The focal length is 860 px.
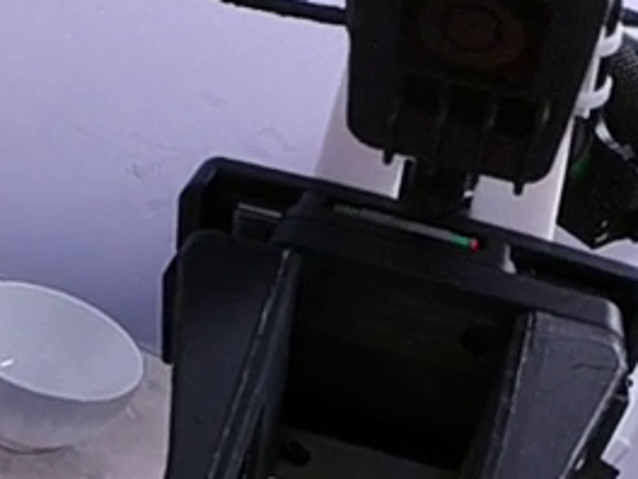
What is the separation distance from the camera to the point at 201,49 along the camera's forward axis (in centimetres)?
66.0

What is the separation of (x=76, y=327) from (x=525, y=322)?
41.2 centimetres

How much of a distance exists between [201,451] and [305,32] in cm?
55.6

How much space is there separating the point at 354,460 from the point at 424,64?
0.093 metres

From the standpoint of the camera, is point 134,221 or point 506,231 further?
point 134,221

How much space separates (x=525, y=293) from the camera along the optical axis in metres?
0.154

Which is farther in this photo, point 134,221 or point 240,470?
point 134,221

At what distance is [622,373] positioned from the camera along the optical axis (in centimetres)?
14.4

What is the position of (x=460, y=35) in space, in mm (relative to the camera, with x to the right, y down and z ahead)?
(20, -29, 117)

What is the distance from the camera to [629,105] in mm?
261

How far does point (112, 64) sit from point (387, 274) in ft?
1.845

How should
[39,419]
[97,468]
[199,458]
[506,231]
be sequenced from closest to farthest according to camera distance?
1. [199,458]
2. [506,231]
3. [39,419]
4. [97,468]

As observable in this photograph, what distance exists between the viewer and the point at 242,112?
2.204 ft

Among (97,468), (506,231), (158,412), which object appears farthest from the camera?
(158,412)

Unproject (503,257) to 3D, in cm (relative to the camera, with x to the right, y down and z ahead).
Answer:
(3.6, 0.3, 16.3)

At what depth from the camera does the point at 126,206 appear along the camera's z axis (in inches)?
27.56

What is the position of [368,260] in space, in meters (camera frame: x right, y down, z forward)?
(0.009, 0.004, 0.156)

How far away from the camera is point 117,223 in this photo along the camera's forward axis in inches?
27.75

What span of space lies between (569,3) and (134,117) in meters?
0.603

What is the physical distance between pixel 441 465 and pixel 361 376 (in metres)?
0.028

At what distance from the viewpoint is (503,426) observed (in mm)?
135

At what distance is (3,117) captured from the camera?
68.6 centimetres

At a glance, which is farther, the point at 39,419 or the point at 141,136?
the point at 141,136
